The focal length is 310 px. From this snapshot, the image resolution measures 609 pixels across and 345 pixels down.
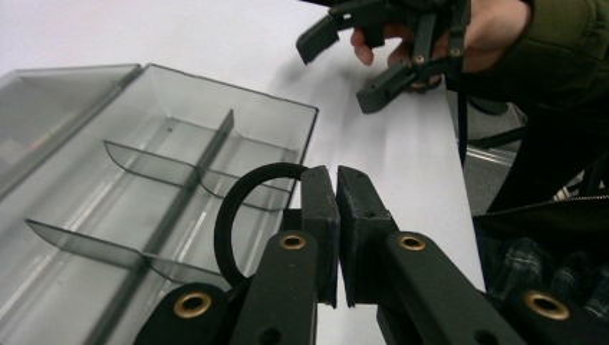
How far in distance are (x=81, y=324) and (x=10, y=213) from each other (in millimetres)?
61

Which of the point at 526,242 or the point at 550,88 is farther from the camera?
the point at 526,242

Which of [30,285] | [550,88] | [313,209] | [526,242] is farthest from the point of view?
[526,242]

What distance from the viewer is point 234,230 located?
19.3 cm

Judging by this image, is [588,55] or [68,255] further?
[588,55]

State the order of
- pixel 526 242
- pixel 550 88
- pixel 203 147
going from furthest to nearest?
pixel 526 242
pixel 550 88
pixel 203 147

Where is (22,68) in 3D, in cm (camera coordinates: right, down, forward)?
(-23.9, -8.8, 26.2)

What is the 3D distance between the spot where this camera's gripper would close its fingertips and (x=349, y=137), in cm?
16.1

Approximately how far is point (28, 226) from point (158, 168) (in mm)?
69

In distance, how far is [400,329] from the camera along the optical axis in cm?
6.3

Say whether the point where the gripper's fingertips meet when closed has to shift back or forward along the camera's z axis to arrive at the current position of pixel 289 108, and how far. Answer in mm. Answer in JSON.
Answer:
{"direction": "forward", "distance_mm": 102}

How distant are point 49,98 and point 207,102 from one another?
13.0 centimetres

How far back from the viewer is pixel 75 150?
0.170 m

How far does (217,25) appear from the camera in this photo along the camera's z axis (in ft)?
1.176

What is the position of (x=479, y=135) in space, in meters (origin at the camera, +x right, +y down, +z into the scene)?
(0.761, -0.161, 1.354)

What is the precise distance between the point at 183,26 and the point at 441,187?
12.42 inches

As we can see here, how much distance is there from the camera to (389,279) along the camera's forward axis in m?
0.067

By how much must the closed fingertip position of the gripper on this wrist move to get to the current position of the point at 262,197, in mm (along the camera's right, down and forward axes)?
(-38, 9, 97)

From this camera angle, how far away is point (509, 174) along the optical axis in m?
0.440

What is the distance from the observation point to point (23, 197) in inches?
5.72

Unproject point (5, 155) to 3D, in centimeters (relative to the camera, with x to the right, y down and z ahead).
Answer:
(-19.6, -1.1, 20.3)

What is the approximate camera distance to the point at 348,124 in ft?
0.913

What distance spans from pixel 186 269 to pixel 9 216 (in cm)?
8.3

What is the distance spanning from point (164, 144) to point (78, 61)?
139 mm

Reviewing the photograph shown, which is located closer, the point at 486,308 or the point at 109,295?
the point at 486,308

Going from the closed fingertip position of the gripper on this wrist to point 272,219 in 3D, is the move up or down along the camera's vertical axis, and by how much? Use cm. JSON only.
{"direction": "down", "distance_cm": 2.3}

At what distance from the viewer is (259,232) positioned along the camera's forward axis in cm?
19.5
